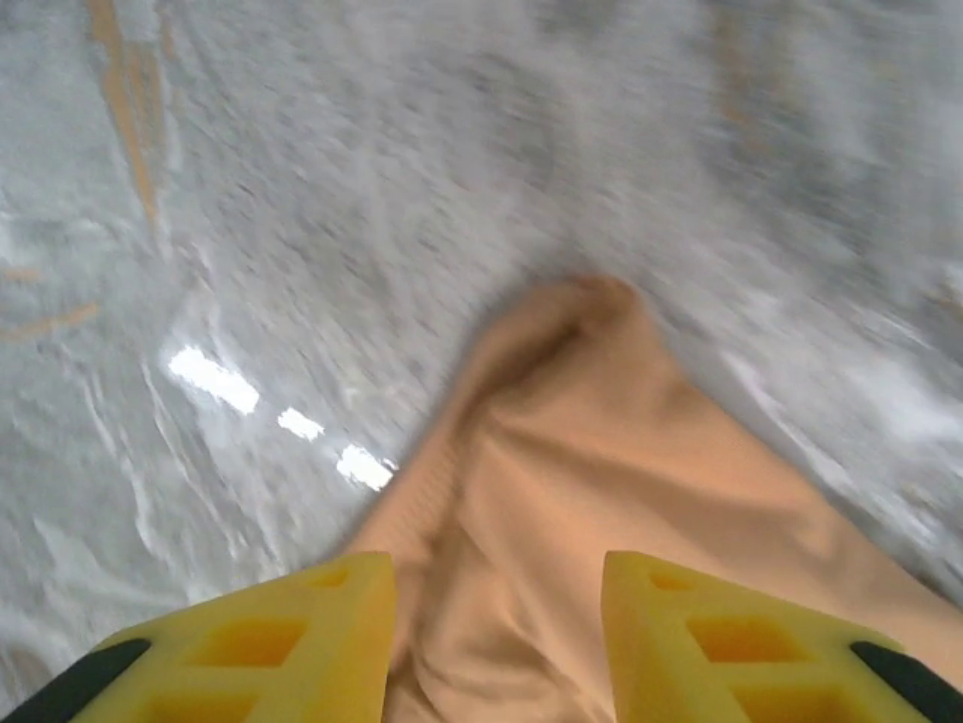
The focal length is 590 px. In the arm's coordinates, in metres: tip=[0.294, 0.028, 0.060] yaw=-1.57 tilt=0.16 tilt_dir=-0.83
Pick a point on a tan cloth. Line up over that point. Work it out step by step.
Tan cloth: at (574, 448)
Spot straight below the gripper: (474, 455)
Gap right in the image ≈ 0.022 m
Gap up in the image ≈ 0.000 m
Image right, in the arm's axes = (cos(yaw), sin(yaw)) = (cos(-1.57), sin(-1.57)) = (0.001, -1.000)
Image up, in the arm's axes = (-sin(yaw), cos(yaw)) = (1.000, 0.001)
Move = gap right · image right + gap up · image up = 0.022 · (0.001, -1.000) + 0.000 · (1.000, 0.001) = (0.000, -0.022) m
Goal = tip + move = (0.294, 0.028) + (0.000, -0.022) = (0.294, 0.006) m
Distance to move = √(0.000² + (-0.022)²) = 0.022 m
Already lined up (within 0.02 m)? 0.022 ≥ 0.02, so no
